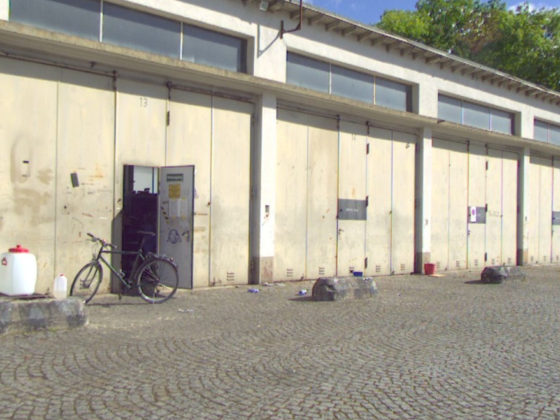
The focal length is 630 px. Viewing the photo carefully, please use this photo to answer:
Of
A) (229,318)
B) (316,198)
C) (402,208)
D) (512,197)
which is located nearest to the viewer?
(229,318)

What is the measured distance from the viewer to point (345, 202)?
1495 cm

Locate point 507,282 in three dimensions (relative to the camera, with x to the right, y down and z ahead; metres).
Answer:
(5.06, 1.57, 15.07)

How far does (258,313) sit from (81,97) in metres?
4.39

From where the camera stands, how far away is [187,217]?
10661 mm

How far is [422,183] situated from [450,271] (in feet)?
8.40

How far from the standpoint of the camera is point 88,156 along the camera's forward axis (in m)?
9.97

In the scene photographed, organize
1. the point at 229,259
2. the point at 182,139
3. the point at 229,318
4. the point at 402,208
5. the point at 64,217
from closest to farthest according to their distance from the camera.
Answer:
1. the point at 229,318
2. the point at 64,217
3. the point at 182,139
4. the point at 229,259
5. the point at 402,208

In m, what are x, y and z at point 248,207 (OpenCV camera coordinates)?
(-0.66, -0.04, 12.65)

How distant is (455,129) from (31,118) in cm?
1241

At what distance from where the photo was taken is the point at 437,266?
17.8 meters

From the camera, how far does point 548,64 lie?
3317 cm

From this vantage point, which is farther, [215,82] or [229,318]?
[215,82]

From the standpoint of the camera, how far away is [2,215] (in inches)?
351

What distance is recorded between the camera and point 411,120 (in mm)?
16629

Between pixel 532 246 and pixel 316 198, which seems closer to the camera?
pixel 316 198

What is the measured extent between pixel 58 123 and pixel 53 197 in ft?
3.69

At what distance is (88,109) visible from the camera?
9981 mm

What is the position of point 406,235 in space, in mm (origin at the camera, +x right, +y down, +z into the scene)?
(3151, 631, 16709)

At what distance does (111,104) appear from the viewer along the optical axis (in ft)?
33.8

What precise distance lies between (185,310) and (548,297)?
7.07 meters

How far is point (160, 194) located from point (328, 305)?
11.3ft
